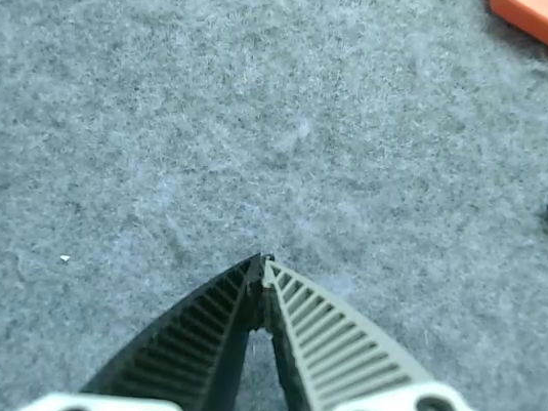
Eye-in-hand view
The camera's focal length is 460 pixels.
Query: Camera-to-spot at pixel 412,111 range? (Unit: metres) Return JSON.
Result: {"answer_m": 0.167}
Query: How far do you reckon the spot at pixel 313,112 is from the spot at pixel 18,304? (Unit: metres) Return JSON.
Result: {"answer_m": 0.116}
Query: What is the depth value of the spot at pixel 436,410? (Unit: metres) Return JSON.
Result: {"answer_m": 0.077}
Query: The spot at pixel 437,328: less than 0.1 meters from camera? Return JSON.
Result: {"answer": false}
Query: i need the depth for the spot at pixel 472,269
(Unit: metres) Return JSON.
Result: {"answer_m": 0.154}
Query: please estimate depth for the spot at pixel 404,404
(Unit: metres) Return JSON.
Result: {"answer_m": 0.076}
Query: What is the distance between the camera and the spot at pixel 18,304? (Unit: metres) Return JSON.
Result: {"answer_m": 0.149}
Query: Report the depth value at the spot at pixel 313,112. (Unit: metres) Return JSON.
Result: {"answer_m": 0.167}
